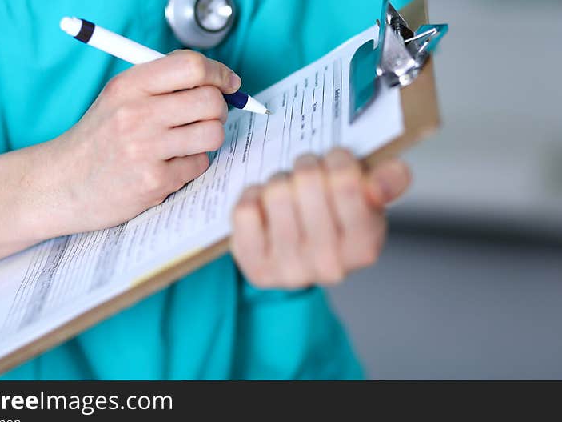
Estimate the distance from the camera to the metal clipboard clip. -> ~24 inches
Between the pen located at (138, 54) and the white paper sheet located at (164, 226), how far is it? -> ~4 inches
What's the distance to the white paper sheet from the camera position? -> ~24 inches
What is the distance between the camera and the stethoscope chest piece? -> ~27 inches
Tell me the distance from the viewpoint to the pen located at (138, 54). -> ~25 inches
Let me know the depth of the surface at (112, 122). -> ~25 inches
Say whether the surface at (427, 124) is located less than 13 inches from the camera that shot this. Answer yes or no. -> No
